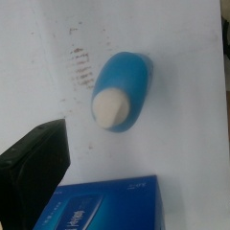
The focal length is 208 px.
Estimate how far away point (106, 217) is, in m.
0.32
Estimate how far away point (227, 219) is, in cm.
42.4
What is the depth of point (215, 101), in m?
0.36
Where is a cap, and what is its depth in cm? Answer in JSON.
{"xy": [110, 108], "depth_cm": 18.0}
